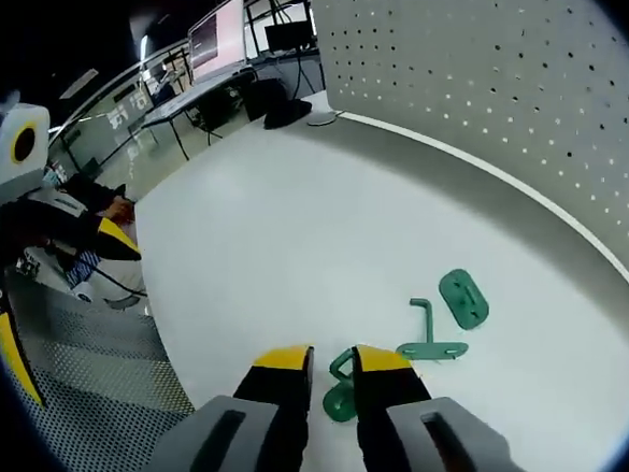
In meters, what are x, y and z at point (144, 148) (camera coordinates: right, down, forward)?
(-3.576, -1.811, 3.510)

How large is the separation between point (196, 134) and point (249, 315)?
3844 millimetres

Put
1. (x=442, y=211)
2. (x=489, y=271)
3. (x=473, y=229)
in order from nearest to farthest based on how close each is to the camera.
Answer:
(x=489, y=271)
(x=473, y=229)
(x=442, y=211)

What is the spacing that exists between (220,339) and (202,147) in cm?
303.4

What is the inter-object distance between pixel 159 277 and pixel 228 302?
0.11m

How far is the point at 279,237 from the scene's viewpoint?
0.676 feet

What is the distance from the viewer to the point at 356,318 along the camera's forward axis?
0.14 meters

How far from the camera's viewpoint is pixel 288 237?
0.20 m

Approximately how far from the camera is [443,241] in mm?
167

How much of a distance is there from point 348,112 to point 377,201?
0.22 metres

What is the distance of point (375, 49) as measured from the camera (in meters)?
0.22

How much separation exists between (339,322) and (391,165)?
0.19 metres

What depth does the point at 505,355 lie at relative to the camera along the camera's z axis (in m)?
0.10

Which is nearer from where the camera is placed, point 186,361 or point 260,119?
point 186,361

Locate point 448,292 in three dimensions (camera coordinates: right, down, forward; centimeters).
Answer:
(9.4, 4.0, 13.6)

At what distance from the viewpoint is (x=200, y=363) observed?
0.14 meters

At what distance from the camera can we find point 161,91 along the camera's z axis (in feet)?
9.09

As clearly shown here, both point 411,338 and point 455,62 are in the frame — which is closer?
point 411,338

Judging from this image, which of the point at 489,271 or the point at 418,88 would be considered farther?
the point at 418,88

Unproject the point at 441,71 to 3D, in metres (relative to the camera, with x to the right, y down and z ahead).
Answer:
(0.138, -0.187, 0.176)

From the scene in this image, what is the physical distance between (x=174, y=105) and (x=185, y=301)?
0.48 metres

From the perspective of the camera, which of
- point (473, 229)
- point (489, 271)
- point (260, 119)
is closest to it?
point (489, 271)

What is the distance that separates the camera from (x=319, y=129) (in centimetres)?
33.8
